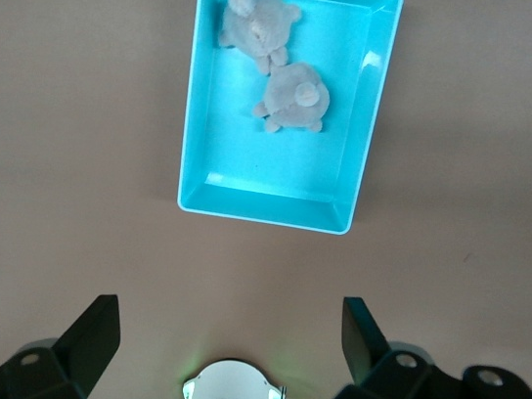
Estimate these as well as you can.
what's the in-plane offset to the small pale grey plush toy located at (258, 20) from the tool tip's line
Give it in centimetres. 1.5 to the right and 23.1 up
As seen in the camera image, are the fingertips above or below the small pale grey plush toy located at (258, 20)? below
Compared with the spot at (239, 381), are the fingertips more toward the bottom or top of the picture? top
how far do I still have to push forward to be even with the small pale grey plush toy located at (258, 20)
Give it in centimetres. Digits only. 33.8
